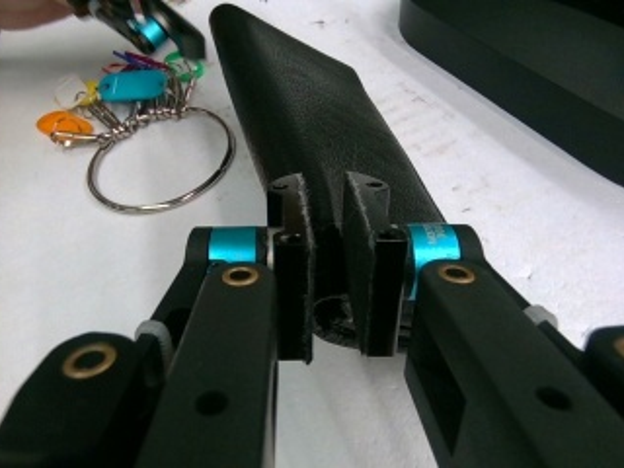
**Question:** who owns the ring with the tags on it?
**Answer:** i can't tell who owns it from the photo.

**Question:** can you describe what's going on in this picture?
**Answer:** a black gripper with blue metallic parts is positioned over a black leather-look case on a white surface. to the left there's a big metal ring with colorful tags on it, and another gripper-like tool is reaching in near the top. part of a large black object shows in the upper right corner.

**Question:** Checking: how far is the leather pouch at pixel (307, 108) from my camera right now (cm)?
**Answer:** 17.1cm

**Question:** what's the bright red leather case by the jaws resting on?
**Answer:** the case is actually black, not red, and it's resting on a white surface.

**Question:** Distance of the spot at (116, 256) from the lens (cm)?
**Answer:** 20.0cm

